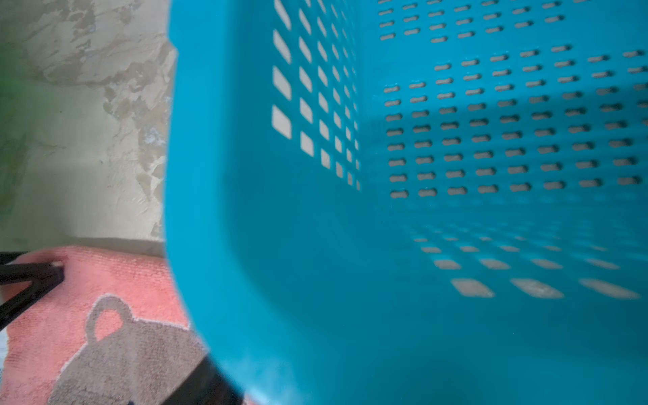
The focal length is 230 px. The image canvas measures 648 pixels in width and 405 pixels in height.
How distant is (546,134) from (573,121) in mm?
14

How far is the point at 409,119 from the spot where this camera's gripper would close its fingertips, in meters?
0.118

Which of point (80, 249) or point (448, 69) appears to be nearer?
point (448, 69)

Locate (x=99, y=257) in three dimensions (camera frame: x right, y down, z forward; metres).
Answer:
(-0.165, 0.041, 0.169)

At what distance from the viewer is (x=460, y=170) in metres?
0.127

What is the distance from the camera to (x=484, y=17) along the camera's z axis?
0.138 m

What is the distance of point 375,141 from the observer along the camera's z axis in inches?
5.47

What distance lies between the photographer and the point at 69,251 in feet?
0.571

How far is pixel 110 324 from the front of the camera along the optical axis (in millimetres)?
160

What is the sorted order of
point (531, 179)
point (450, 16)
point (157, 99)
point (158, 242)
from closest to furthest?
1. point (531, 179)
2. point (450, 16)
3. point (158, 242)
4. point (157, 99)

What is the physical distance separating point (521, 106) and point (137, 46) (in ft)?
0.970

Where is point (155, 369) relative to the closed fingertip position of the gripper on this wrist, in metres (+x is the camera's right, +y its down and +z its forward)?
(-0.107, 0.053, 0.053)

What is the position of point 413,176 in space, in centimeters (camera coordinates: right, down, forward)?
(5.4, -1.2, 13.1)

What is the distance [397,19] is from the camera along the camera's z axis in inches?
5.90

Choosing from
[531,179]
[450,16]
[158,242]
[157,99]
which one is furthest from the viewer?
[157,99]

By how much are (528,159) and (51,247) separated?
33.8cm

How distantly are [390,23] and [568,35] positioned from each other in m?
0.098

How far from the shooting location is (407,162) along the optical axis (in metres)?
0.133

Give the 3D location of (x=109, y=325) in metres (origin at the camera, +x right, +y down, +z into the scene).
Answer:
(-0.149, 0.083, 0.160)

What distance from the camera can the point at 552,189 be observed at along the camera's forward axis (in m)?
0.116

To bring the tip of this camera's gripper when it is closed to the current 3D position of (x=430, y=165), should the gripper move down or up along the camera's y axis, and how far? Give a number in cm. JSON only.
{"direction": "up", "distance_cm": 6.8}

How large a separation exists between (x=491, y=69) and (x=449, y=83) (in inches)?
0.93

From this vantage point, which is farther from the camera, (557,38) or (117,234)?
(117,234)

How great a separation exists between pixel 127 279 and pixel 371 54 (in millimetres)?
224

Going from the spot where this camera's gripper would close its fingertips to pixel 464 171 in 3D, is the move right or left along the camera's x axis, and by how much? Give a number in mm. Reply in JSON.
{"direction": "right", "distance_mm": 81}

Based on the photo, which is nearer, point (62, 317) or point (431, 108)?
point (431, 108)

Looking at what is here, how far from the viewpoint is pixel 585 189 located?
11.3 centimetres
